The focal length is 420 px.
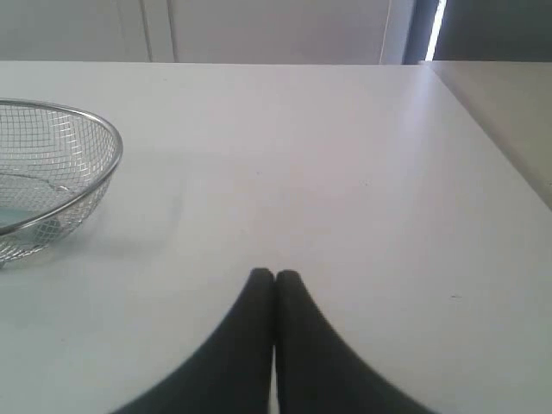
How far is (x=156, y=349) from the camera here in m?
0.27

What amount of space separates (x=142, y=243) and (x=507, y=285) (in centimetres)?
28.0

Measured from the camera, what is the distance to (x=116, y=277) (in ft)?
1.05

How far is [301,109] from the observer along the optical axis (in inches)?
21.60

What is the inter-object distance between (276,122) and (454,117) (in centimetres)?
21.8

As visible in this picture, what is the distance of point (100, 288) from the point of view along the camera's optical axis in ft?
1.02

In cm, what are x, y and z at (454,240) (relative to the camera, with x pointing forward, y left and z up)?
(34.9, -14.6, -4.1)

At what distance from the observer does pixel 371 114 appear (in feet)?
1.75

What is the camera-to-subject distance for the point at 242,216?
14.83 inches

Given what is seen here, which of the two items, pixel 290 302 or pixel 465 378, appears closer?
pixel 290 302

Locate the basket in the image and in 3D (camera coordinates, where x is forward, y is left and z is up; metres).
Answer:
(107, 175), at (0.314, 0.123, 0.010)

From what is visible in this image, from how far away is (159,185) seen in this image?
41.6 centimetres

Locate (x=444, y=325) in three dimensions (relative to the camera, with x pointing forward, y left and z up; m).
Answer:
(0.283, -0.112, -0.090)

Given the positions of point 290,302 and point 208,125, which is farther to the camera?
point 208,125

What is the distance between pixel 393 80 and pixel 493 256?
0.36 m

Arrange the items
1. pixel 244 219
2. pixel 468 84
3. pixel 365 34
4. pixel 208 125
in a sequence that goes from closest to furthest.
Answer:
pixel 244 219, pixel 208 125, pixel 468 84, pixel 365 34

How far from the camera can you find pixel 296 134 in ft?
1.63
